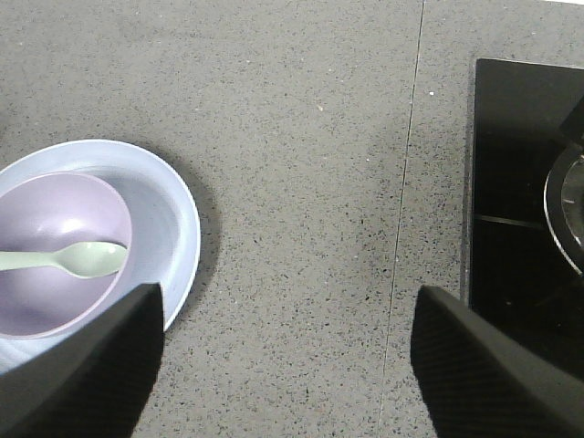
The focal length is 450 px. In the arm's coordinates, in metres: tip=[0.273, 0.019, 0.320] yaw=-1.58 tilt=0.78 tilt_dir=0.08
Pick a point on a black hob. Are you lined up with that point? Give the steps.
Black hob: pixel (525, 182)
Going straight down, the gripper lands at: (310, 373)
Offset right in the picture ≈ 0.193 m
Offset up in the picture ≈ 0.165 m
Picture right, in the arm's axes = (cos(yaw), sin(yaw)) = (cos(-1.58), sin(-1.58)) = (-0.009, -1.000)
Picture up, in the arm's axes = (-sin(yaw), cos(yaw)) = (1.000, -0.009)
Move = offset right × picture right + offset up × picture up = 0.193 × (-0.009, -1.000) + 0.165 × (1.000, -0.009) = (0.163, -0.194) m
New position = tip + move = (0.273, 0.019) + (0.163, -0.194) = (0.436, -0.175) m
Distance to move = √(0.163² + (-0.194)²) = 0.253 m
Lined up (within 0.02 m)? 0.253 ≥ 0.02, so no
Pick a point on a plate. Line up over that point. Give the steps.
Plate: pixel (173, 219)
Going straight down, the gripper lands at: (310, 373)
Offset right in the picture ≈ -0.121 m
Offset up in the picture ≈ 0.126 m
Picture right, in the arm's axes = (cos(yaw), sin(yaw)) = (cos(-1.58), sin(-1.58)) = (-0.009, -1.000)
Picture up, in the arm's axes = (-sin(yaw), cos(yaw)) = (1.000, -0.009)
Move = offset right × picture right + offset up × picture up = -0.121 × (-0.009, -1.000) + 0.126 × (1.000, -0.009) = (0.127, 0.120) m
New position = tip + move = (0.273, 0.019) + (0.127, 0.120) = (0.400, 0.139) m
Distance to move = √(0.127² + 0.120²) = 0.175 m
Lined up before moving (within 0.02 m)? 0.175 ≥ 0.02, so no
